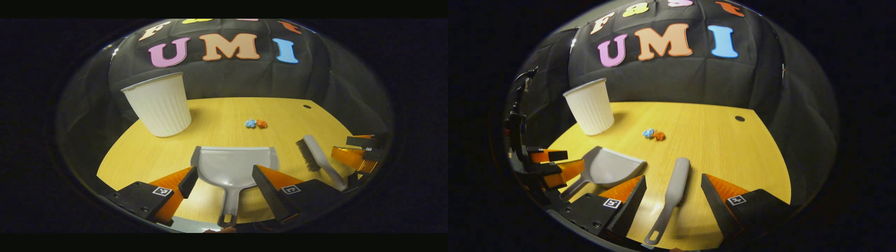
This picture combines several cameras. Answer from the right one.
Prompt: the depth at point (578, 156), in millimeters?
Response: approximately 271 mm

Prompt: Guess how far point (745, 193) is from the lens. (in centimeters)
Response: approximately 6.1 cm

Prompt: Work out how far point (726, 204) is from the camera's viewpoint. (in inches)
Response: approximately 2.3 in

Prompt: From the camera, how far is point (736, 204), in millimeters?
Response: approximately 51 mm

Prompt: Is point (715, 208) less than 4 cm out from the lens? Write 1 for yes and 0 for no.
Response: 0

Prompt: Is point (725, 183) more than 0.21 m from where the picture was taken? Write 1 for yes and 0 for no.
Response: 0

